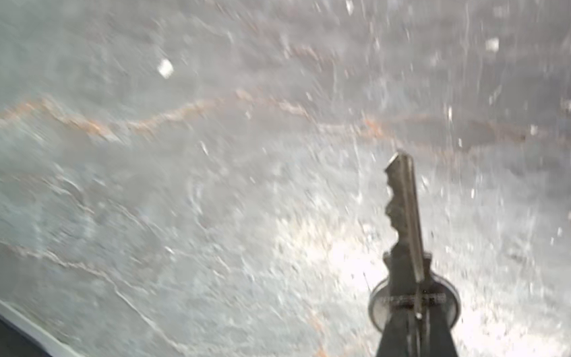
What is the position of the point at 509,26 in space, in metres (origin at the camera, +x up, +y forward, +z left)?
(0.060, 0.174, -0.096)

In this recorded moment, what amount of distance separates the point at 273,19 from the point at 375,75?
2.41 inches

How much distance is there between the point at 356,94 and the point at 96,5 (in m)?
0.16

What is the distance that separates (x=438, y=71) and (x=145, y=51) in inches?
6.40

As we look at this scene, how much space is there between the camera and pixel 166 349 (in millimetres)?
279

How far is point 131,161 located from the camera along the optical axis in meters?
0.28

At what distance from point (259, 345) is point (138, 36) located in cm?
16.5

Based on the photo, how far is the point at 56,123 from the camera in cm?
30.5

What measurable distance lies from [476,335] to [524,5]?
13.7 centimetres

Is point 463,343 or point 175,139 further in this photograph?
point 175,139

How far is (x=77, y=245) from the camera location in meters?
0.30

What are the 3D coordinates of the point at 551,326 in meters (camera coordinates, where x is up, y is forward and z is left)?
(-0.060, 0.181, -0.111)

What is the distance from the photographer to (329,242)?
8.96 inches

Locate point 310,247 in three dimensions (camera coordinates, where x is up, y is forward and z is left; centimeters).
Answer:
(-3.0, 23.3, -1.4)

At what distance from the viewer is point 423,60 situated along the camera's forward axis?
19.5cm

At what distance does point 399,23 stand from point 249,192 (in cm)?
10.9

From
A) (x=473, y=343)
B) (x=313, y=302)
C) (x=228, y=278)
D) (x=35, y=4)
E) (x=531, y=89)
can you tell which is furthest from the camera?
(x=35, y=4)

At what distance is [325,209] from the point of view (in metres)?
0.23

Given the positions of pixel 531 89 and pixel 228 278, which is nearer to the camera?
pixel 531 89

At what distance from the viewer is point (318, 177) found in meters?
0.23

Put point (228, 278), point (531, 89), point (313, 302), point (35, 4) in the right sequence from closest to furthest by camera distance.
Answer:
point (531, 89), point (313, 302), point (228, 278), point (35, 4)

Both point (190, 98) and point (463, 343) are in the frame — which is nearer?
point (463, 343)

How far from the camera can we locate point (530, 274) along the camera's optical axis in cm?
18.3
